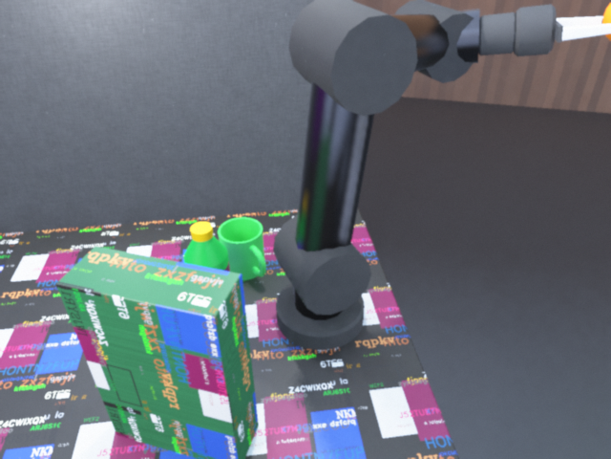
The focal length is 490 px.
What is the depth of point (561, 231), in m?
2.16
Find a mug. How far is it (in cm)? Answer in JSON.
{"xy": [245, 251], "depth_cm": 79.7}
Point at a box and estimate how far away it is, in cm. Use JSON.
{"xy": [166, 350], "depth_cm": 46.9}
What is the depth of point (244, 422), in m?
0.55
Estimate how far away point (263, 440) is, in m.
0.59
